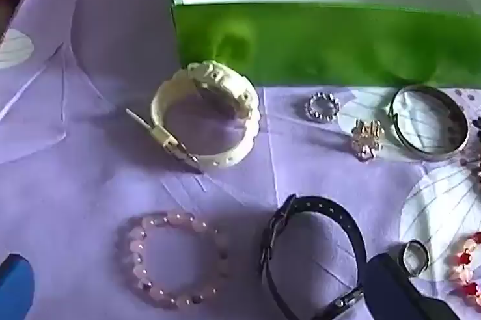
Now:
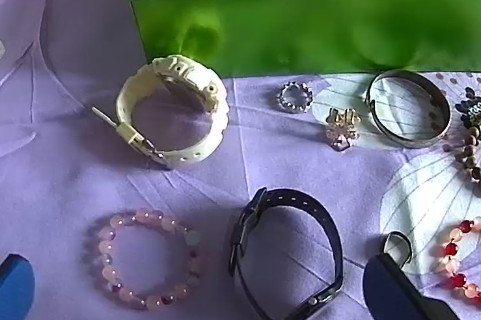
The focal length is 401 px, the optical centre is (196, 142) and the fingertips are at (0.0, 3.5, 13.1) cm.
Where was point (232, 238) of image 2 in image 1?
[262, 241]
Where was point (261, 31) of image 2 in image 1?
[291, 42]
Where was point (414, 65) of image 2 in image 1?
[434, 81]
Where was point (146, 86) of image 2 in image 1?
[179, 91]
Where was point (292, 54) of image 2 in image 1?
[320, 66]
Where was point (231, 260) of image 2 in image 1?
[260, 262]
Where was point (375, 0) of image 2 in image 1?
[399, 18]
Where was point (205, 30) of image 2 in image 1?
[238, 39]
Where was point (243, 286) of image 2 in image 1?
[270, 288]
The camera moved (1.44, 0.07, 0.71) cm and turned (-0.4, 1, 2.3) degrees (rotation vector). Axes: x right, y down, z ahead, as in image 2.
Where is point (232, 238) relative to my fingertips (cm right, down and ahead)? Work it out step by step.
Match in image 1: (262, 241)
Lens distortion: small
Without the rotation = (262, 241) rotated by (0.4, -1, -2.3) degrees = (259, 235)
Shift in x = 259 - 232 = 27 px
Pixels from centre = 259 - 196 = 63 px
Depth = (focal length · move right - pixels from centre · move ahead) / shift = (401 · 1.44 - 63 · 0.71) / 27 = (577.44 - 44.73) / 27 = 532.71 / 27 = 19.7 cm
Right of the camera = (x - centre x) · depth / focal length = (232 - 196) · 19.7 / 401 = 1.8 cm
Down from the camera = (y - centre y) · depth / focal length = (238 - 142) · 19.7 / 401 = 4.7 cm
Offset = (right, down, depth) - fingertips = (1.8, 4.7, 19.7) - (0.0, 3.5, 13.1) = (1.8, 1.2, 6.6) cm
Would closing now pinch that exact spot? no
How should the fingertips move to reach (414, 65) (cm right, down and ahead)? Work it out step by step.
Match in image 1: (434, 81)
Lens distortion: too large to triangulate
Depth by eye ≈ 24.7 cm
Right of the camera ≈ 15.2 cm
Down from the camera ≈ -5.4 cm
Offset = (right, down, depth) - fingertips = (15.2, -5.4, 24.7) - (0.0, 3.5, 13.1) = (15.2, -8.9, 11.6) cm
Would closing now pinch that exact spot? no
